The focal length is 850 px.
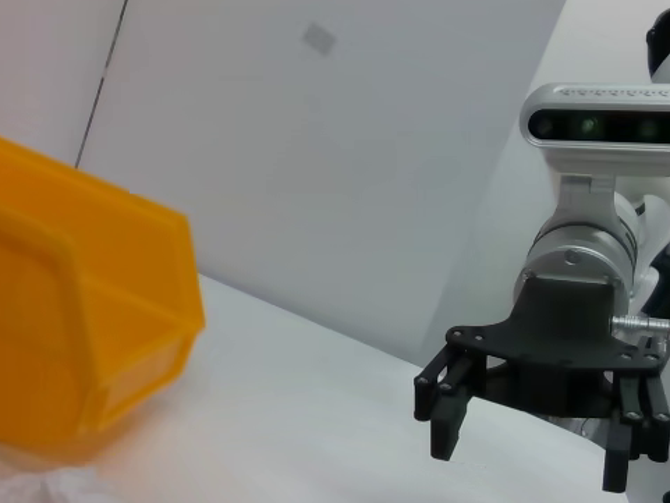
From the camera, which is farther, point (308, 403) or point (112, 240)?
point (308, 403)

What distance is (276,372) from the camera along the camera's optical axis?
0.683 meters

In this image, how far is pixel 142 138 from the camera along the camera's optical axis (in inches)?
34.39

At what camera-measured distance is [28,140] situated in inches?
30.88

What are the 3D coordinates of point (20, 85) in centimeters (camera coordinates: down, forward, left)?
(-14.5, 73.7, 27.5)

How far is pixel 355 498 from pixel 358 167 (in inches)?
15.68

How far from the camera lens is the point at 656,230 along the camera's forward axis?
1.857 m

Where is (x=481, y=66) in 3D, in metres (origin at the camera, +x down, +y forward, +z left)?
(-0.176, 0.819, -0.138)

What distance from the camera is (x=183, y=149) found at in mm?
869

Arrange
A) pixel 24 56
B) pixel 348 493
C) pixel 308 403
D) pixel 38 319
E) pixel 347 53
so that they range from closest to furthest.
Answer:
pixel 38 319 → pixel 348 493 → pixel 308 403 → pixel 24 56 → pixel 347 53

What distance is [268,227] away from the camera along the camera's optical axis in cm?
86.6

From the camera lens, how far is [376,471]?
0.573 meters

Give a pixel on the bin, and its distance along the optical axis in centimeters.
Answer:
(31, 330), 41.1 centimeters

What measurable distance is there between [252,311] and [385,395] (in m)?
0.164

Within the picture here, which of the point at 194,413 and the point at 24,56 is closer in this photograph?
the point at 194,413

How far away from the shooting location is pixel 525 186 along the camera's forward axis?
265.4 cm

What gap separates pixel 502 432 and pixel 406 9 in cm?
40.4

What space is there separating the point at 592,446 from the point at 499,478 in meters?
0.192
